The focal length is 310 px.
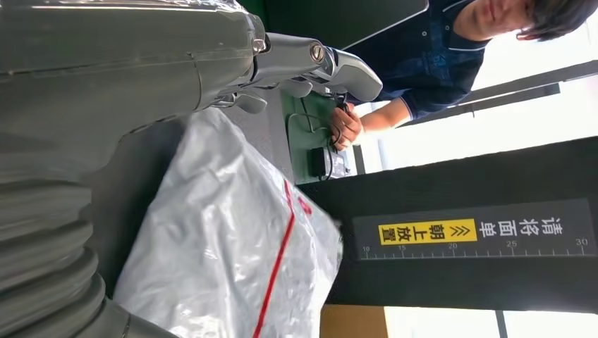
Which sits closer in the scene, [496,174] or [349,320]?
[496,174]

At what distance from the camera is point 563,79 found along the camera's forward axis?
2353mm

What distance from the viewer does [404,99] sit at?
42.50 inches

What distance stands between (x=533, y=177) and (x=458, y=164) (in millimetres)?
62

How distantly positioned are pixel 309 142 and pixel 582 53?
288.4cm

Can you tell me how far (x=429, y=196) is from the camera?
314mm

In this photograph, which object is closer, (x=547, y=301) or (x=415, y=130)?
(x=547, y=301)

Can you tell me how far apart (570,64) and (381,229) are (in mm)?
2979

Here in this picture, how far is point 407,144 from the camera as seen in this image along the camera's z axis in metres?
2.907

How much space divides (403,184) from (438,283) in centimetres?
10.7

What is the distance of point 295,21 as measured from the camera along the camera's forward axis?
46.2 cm

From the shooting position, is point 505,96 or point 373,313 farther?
point 505,96

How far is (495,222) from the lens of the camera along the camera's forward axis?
11.21 inches

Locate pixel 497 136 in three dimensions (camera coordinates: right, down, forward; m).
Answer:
(1.675, -0.298, 2.567)

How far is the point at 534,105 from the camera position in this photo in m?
2.453

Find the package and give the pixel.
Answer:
(226, 246)

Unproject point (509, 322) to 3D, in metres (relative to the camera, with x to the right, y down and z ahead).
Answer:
(1.573, 1.141, 2.265)

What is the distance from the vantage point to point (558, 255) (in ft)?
0.863
